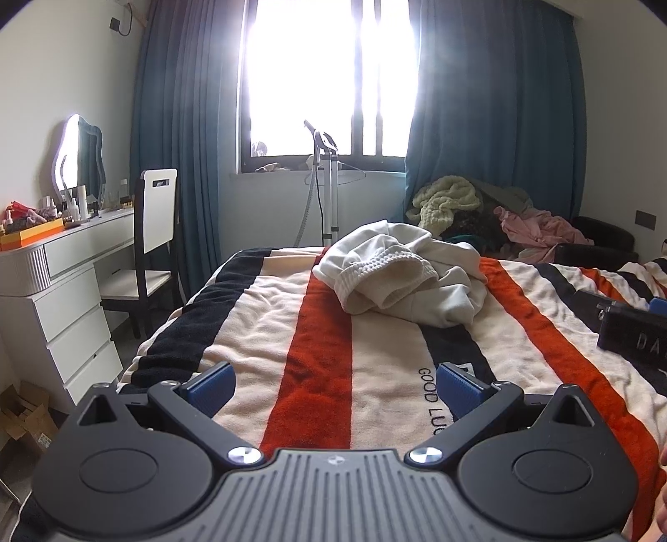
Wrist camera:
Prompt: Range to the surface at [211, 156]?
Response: ~178 centimetres

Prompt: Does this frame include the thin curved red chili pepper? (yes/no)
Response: no

